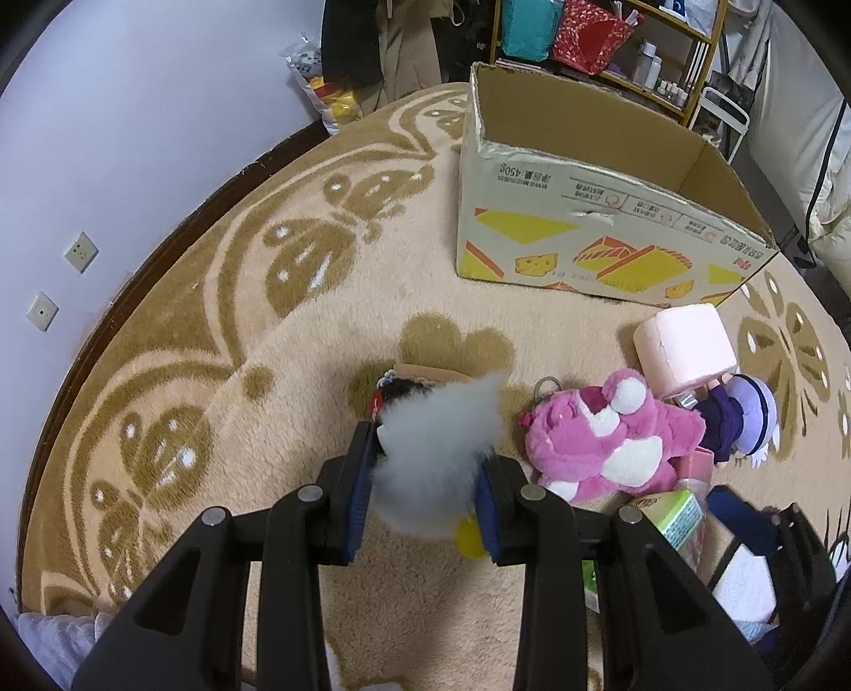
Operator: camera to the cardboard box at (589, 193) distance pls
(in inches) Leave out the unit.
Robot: 5.3
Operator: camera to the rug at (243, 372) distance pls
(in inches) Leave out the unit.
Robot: 7.5
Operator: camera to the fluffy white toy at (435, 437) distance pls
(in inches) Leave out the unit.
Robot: 3.8
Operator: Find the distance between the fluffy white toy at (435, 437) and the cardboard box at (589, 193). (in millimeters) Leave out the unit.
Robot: 136
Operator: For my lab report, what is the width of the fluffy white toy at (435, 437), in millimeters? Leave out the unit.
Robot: 31
